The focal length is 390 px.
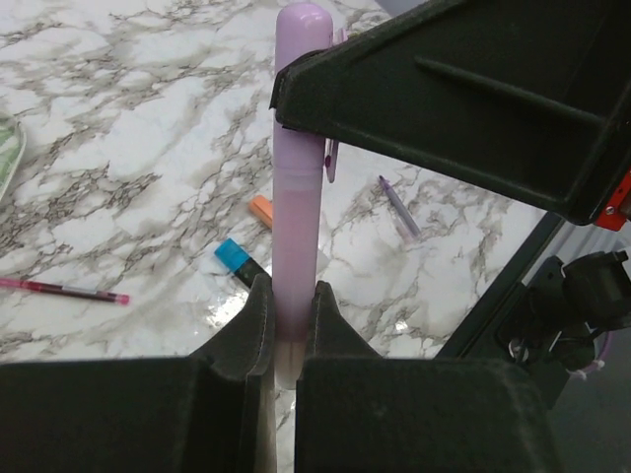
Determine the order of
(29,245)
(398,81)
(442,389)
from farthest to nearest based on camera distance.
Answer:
(29,245), (398,81), (442,389)

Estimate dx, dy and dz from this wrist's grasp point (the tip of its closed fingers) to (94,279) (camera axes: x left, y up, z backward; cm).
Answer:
(21.7, -1.9, -23.3)

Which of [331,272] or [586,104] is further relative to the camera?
[331,272]

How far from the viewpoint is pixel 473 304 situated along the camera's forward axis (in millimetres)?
522

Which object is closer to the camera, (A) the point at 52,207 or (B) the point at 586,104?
(B) the point at 586,104

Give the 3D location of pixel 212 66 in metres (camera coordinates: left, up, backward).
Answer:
(0.150, 0.247, -0.543)

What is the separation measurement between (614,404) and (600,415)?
3.5cm

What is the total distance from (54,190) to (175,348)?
0.21 m

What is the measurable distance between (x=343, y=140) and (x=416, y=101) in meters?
0.02

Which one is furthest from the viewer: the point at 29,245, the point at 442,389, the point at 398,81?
the point at 29,245

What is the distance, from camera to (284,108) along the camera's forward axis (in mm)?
95

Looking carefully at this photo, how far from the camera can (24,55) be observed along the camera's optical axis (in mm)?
456

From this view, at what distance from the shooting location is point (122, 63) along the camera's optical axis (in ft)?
1.63

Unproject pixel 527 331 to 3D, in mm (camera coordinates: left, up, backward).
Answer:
(-286, -123, -522)

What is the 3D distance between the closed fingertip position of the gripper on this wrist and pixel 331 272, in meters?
0.32

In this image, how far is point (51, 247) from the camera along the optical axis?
0.38 metres

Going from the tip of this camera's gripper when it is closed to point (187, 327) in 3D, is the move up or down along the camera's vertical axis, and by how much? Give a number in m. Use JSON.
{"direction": "down", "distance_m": 0.069}

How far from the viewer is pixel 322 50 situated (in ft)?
0.32

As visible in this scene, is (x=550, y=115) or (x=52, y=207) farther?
(x=52, y=207)

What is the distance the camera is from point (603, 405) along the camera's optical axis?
51.9 cm

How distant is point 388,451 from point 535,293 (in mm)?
596

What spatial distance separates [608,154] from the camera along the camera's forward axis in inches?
3.70

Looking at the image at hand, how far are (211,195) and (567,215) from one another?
1.345 feet

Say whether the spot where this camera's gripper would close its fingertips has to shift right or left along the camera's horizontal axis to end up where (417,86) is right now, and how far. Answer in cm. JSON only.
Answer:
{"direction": "right", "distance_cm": 3.1}

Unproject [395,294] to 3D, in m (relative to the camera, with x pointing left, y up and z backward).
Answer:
(-0.098, -0.067, -0.488)

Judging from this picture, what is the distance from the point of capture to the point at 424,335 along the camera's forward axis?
47.7cm

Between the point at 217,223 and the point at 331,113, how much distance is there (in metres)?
0.37
